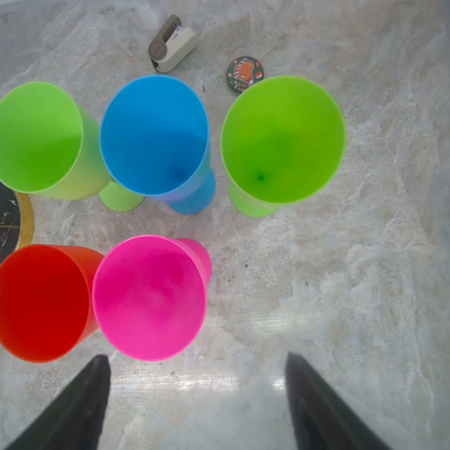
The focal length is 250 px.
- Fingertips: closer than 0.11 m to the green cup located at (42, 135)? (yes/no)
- no
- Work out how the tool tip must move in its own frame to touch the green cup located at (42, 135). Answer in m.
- left: 0.140 m, up: 0.052 m, forward: 0.184 m
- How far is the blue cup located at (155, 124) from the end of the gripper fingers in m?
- 0.190 m
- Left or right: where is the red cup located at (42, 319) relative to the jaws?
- left
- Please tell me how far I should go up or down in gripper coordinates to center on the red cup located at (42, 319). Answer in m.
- down: 0.080 m
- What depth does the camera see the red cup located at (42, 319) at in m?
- 0.220 m
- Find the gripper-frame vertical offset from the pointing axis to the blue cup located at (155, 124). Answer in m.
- up: 0.062 m
